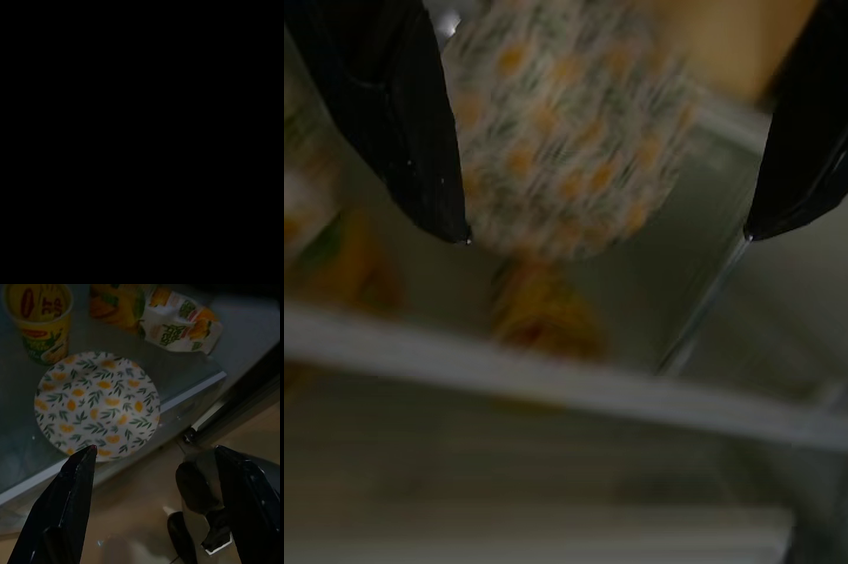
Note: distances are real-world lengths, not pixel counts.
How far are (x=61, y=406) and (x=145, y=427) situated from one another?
0.099m

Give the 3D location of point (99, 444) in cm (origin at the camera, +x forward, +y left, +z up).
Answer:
(26.5, 4.5, -2.2)

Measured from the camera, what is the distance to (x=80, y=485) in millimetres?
82

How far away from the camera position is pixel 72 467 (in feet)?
0.275

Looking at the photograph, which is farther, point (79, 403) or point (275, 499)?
point (79, 403)

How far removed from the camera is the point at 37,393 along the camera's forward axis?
26.2 centimetres

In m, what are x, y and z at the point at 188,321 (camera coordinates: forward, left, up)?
(0.285, -0.058, 0.122)

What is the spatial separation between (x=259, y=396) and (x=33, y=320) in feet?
0.913

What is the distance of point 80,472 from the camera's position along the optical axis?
0.272 ft

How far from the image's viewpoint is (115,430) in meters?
0.275

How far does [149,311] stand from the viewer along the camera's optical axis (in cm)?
27.1

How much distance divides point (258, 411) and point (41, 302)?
0.292 meters

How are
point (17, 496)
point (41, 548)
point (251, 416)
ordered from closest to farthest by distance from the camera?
1. point (41, 548)
2. point (17, 496)
3. point (251, 416)

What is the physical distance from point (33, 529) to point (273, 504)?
6.8cm

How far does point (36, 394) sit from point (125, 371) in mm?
107

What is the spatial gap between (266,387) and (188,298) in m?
0.143

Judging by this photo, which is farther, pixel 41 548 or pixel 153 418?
pixel 153 418

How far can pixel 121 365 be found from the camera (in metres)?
0.295

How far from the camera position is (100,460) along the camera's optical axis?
0.258 metres

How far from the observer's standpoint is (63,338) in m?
0.248

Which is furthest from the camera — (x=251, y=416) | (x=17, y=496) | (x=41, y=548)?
(x=251, y=416)

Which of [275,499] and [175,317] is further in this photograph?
[175,317]

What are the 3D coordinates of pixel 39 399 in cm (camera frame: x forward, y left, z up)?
(26.1, 10.9, 2.6)
